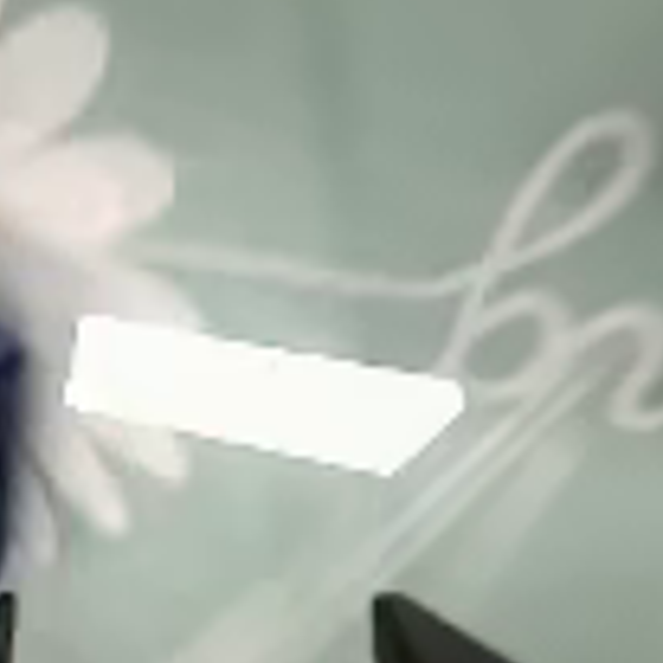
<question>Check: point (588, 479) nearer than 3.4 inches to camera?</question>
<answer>No.</answer>
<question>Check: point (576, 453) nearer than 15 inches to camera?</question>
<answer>Yes.</answer>
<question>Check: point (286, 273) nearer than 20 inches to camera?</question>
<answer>Yes.</answer>
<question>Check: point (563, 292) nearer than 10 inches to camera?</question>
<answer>Yes.</answer>
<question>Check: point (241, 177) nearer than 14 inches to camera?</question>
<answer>Yes.</answer>
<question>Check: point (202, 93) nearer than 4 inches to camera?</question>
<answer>No.</answer>
